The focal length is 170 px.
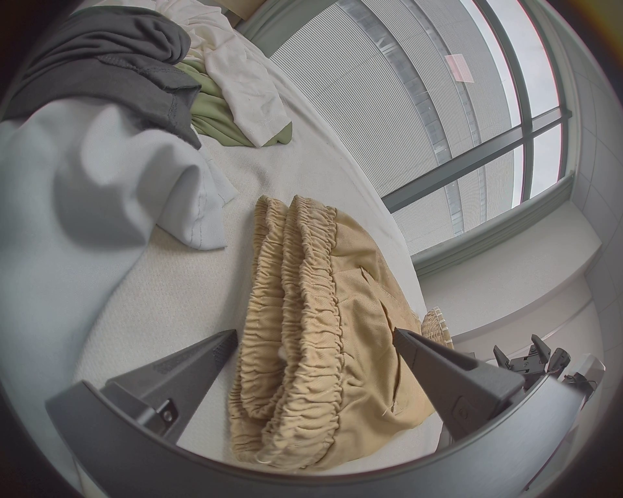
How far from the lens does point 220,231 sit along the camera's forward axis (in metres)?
0.088

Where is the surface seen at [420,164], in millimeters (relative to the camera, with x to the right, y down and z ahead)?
(832, -647, 1057)

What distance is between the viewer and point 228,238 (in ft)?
0.310

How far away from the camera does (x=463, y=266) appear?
1.490 meters

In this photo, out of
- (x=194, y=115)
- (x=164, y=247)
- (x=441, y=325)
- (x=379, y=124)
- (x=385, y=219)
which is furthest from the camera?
(x=379, y=124)

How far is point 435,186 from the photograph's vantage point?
42.44 inches

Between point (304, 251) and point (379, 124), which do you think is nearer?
point (304, 251)

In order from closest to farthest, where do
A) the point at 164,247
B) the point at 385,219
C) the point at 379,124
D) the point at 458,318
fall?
1. the point at 164,247
2. the point at 385,219
3. the point at 379,124
4. the point at 458,318

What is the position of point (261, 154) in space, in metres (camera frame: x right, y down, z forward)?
(-0.051, -0.098, 0.156)

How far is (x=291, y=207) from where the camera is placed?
0.353ft

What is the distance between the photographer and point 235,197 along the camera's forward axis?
10.9cm

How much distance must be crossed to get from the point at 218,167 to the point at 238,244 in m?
0.057

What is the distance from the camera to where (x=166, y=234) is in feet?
0.209

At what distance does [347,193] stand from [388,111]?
3.373ft

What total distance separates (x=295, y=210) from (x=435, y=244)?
1924 mm

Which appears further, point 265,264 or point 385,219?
point 385,219

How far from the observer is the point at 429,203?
128.0cm

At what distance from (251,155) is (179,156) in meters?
0.111

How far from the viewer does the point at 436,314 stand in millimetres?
420

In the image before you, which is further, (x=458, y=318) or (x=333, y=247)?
(x=458, y=318)

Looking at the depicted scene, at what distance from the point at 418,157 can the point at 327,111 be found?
0.758 meters

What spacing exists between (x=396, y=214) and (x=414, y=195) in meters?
0.236

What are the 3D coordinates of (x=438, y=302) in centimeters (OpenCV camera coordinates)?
(140.0, 58.6, 153.0)
